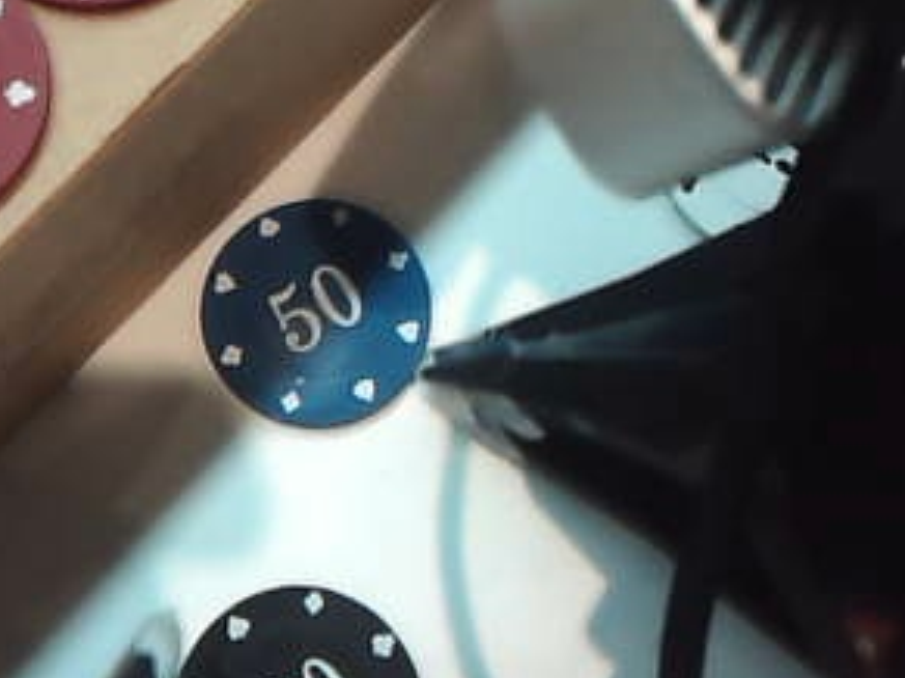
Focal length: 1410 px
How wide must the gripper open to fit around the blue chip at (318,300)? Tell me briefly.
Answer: It measures about 3.7 centimeters.
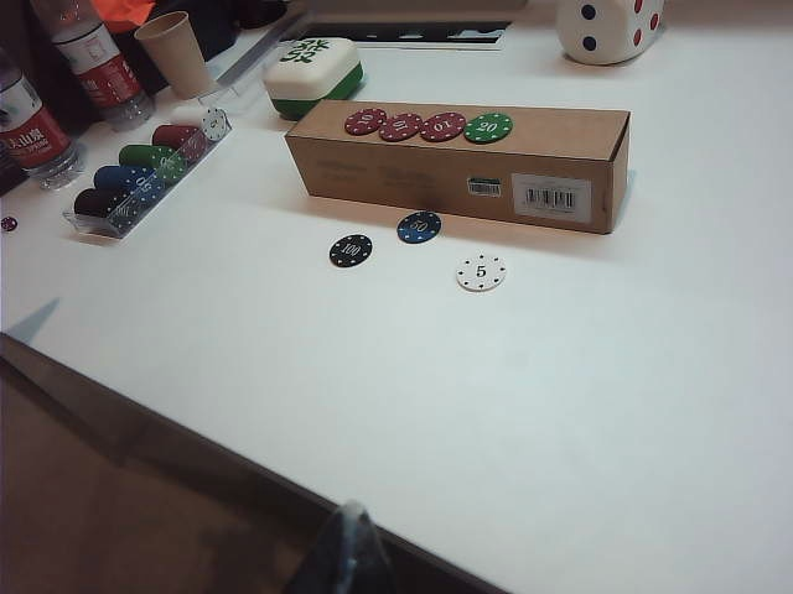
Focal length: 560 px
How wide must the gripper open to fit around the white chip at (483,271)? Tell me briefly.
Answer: It measures about 3.8 centimeters.
